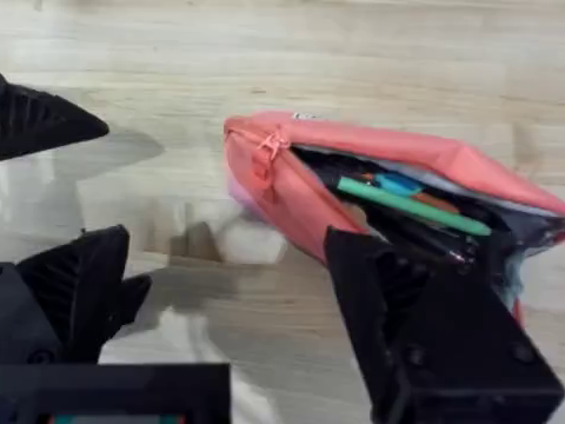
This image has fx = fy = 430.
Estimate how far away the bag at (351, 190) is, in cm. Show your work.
True span ~ 22.2 cm
Opposite edges: (228, 160), (558, 242)
Apparent span = sqrt((558 - 228)**2 + (242 - 160)**2) = 340 px
Distance = focal length * true span / apparent span = 430 * 22.2 / 340 = 28.1 cm
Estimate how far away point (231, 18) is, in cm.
37.4
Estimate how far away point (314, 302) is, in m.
0.34
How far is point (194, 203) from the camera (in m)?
0.36
